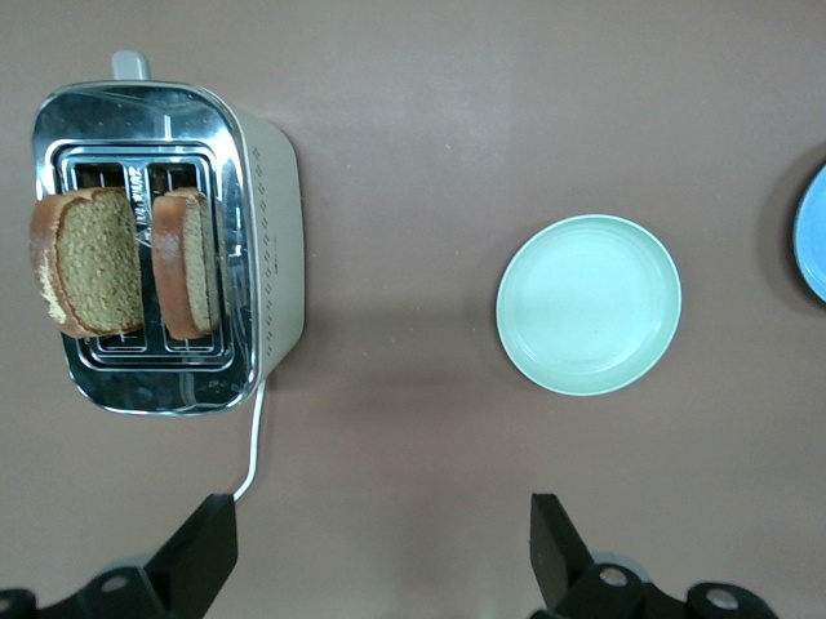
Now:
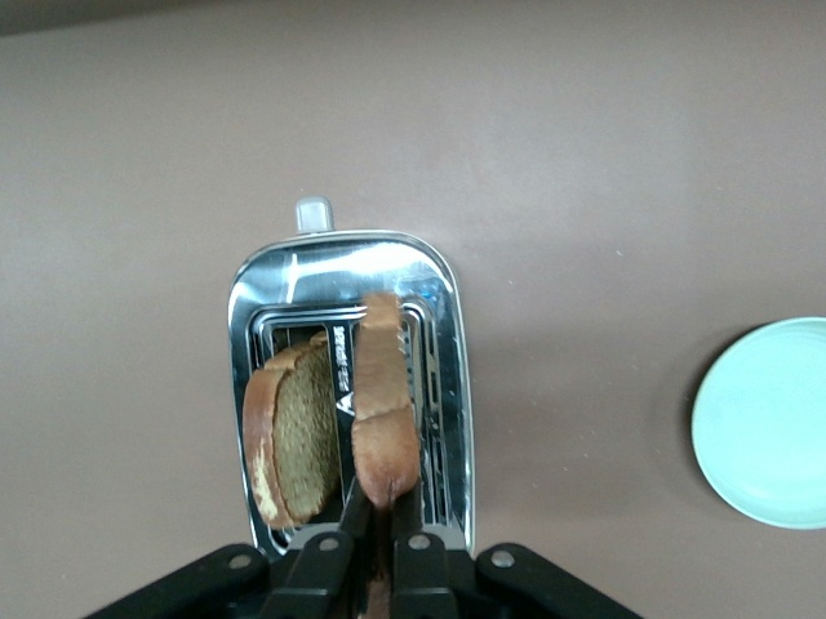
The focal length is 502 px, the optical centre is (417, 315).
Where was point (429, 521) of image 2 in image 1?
[218, 345]
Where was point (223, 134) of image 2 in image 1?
out of view
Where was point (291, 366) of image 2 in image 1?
[86, 196]
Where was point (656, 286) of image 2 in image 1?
[478, 180]
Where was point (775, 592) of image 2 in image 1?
[558, 450]
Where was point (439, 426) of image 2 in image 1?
[225, 261]
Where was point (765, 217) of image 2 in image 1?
[577, 123]
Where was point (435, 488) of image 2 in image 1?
[223, 320]
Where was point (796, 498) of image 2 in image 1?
[581, 372]
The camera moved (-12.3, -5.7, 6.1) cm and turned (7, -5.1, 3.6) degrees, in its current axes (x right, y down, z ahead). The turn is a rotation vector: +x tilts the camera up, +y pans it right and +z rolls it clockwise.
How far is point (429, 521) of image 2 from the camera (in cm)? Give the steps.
Match in image 1: (218, 345)
Lens distortion: small
Corrected for the turn = (218, 345) rotated by (-7, 5.1, -3.6) degrees = (269, 416)
Shift in x = 269 − 429 = -160 px
Pixels from centre = 269 − 417 = -148 px
Depth = (focal length × move right − pixels from centre × move ahead) / shift = (502 × (-12.3) − (-148) × 6.1) / (-160) = (-6174.6 − (-902.8)) / (-160) = -5271.8 / (-160) = 32.9 cm
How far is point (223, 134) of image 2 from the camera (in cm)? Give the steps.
Match in image 1: out of view, so can't triangulate
Depth ≈ 49.2 cm
